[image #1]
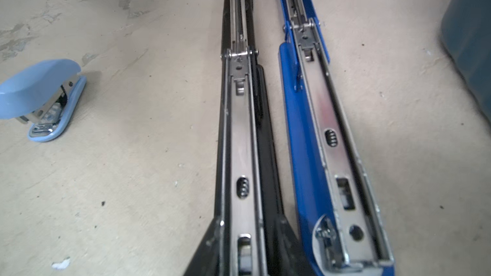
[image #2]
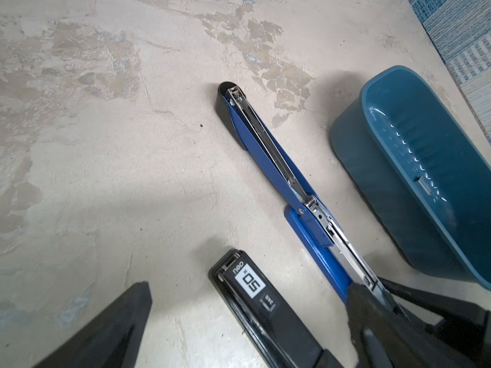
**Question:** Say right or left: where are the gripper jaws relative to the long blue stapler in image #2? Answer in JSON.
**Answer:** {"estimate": "left"}

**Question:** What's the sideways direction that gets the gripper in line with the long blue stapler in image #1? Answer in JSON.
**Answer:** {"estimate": "left"}

